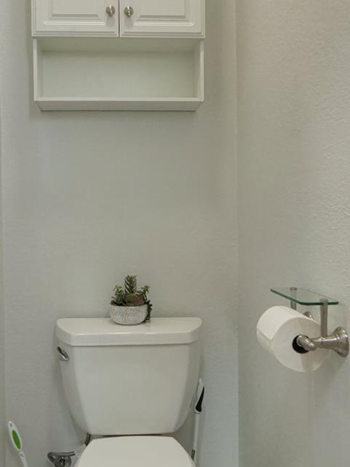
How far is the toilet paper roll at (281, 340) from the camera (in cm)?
95.7
